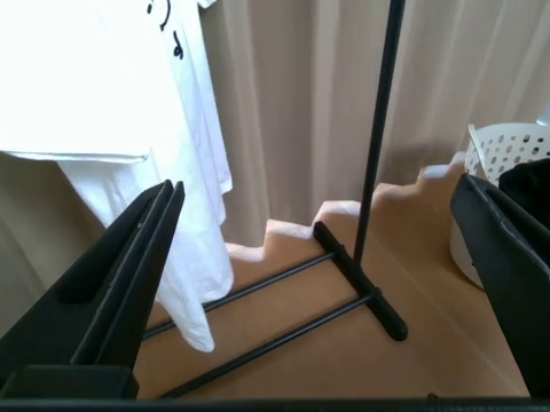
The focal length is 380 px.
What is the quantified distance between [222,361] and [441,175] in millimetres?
970

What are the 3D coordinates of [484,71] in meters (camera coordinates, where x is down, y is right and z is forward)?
(-0.400, 0.620, 1.078)

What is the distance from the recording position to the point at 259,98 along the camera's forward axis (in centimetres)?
84.8

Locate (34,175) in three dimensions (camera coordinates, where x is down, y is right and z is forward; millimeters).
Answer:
(-55, -431, 685)

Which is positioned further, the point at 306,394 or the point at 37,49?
the point at 306,394

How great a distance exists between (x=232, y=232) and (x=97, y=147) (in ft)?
2.633

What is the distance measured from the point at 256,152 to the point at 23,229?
496mm

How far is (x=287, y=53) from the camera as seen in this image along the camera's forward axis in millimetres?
768

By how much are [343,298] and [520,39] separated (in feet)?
2.980

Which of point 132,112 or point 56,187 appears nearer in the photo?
point 132,112

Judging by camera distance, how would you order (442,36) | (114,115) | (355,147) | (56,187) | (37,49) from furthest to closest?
(355,147), (442,36), (56,187), (114,115), (37,49)

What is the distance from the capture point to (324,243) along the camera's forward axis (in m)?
1.091

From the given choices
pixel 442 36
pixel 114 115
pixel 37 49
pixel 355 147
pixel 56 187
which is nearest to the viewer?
pixel 37 49

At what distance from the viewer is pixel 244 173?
0.866 meters

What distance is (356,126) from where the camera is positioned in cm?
100.1

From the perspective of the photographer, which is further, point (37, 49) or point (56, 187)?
point (56, 187)

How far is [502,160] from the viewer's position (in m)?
1.010

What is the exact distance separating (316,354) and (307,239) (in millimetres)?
359

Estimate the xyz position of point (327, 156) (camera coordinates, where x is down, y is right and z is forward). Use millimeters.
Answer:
(-144, 151, 1073)

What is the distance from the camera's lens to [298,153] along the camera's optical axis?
95.1cm

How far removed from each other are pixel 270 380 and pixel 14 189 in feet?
2.073

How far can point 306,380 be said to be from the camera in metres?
0.824

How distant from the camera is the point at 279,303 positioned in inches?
38.24
